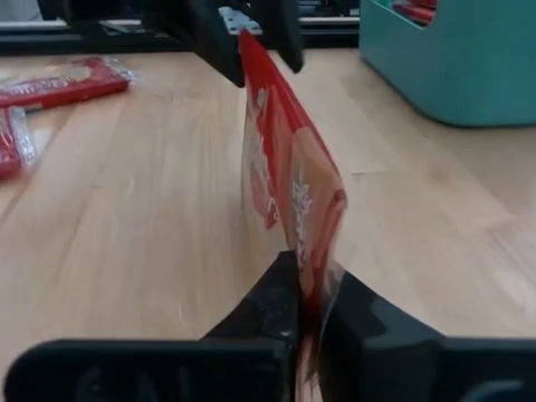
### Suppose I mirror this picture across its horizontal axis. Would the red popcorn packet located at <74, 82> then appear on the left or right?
left

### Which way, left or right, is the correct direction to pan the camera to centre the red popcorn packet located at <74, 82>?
left

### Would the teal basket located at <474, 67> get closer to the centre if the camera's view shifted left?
no

